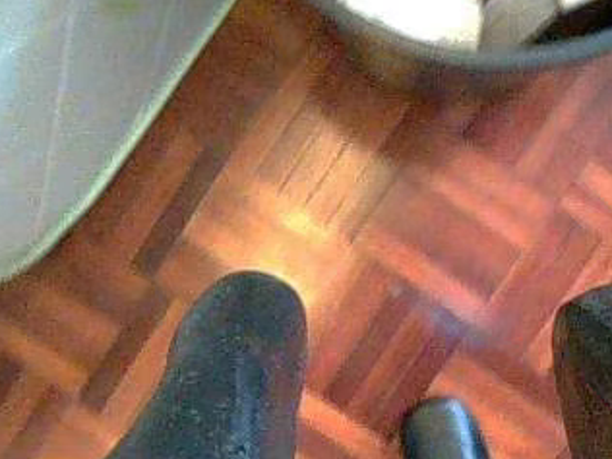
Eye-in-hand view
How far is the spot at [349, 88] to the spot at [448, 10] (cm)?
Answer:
It's about 17.3 cm.
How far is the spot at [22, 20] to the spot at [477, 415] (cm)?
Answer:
It's about 44.1 cm.
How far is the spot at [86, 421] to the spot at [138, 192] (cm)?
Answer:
It's about 19.8 cm.
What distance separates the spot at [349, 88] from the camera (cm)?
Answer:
Maybe 65.7 cm.
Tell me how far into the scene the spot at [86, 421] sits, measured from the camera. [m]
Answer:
Roughly 0.670 m.
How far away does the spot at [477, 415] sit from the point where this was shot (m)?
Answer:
Approximately 0.633 m.
